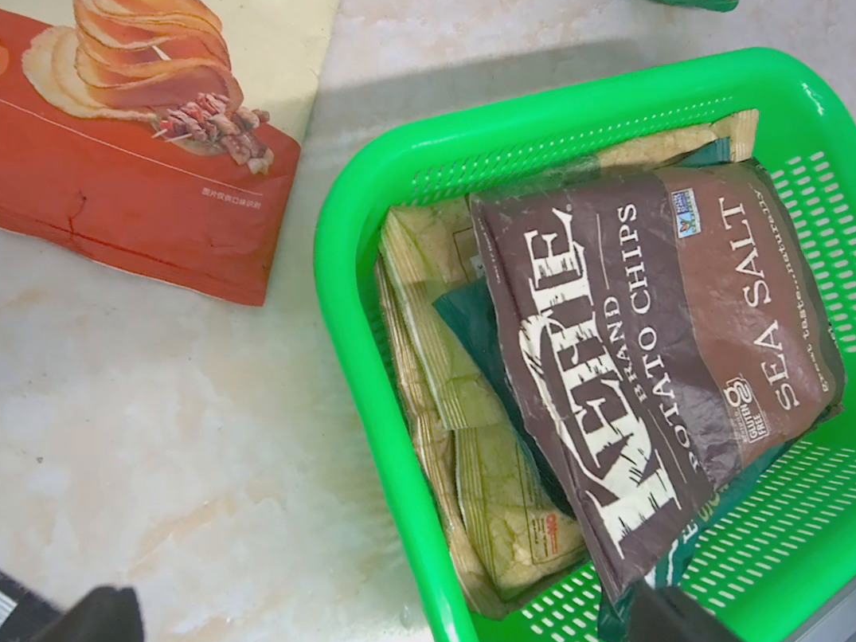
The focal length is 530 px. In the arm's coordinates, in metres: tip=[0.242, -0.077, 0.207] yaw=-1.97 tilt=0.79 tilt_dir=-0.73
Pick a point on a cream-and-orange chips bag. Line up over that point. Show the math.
Cream-and-orange chips bag: pixel (88, 102)
Going straight down, the gripper lands at: (252, 503)
Error right in the image ≈ -0.094 m
Error up in the image ≈ 0.184 m
Image right, in the arm's axes = (cos(yaw), sin(yaw)) = (cos(-1.97), sin(-1.97)) = (-0.389, -0.921)
Image up, in the arm's axes = (-sin(yaw), cos(yaw)) = (0.921, -0.389)
Move = error right × image right + error up × image up = -0.094 × (-0.389, -0.921) + 0.184 × (0.921, -0.389) = (0.206, 0.015) m
Target = tip + move = (0.242, -0.077) + (0.206, 0.015) = (0.448, -0.062) m
Distance to move = √(0.206² + 0.015²) = 0.207 m
Lined up before moving (within 0.02 m)? 0.207 ≥ 0.02, so no
